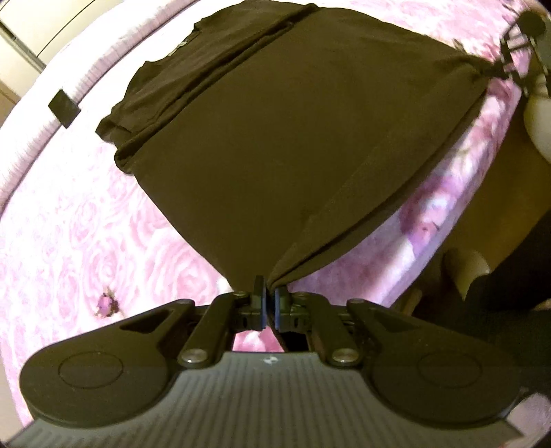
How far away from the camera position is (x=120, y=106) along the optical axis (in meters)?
0.442

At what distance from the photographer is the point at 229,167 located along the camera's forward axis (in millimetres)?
295

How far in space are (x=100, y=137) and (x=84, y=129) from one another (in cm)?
17.9

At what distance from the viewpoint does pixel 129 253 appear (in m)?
0.301

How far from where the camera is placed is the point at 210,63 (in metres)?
0.385

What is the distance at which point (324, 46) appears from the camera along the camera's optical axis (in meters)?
0.339

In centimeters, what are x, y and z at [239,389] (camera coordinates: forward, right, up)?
(5.0, -0.8, -3.9)

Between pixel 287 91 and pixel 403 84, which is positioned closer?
pixel 403 84

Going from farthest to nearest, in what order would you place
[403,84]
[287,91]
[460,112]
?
[287,91]
[403,84]
[460,112]

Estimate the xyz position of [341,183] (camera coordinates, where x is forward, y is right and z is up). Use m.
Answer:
(0.243, 0.067, 0.036)

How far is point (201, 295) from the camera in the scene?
9.73 inches

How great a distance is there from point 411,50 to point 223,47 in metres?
0.339

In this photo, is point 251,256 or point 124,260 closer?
point 251,256

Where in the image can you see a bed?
(69, 224)

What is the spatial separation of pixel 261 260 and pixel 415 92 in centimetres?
27.2

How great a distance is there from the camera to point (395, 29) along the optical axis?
12.28 inches

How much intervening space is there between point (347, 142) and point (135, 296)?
304 mm

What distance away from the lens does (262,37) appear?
0.390 m
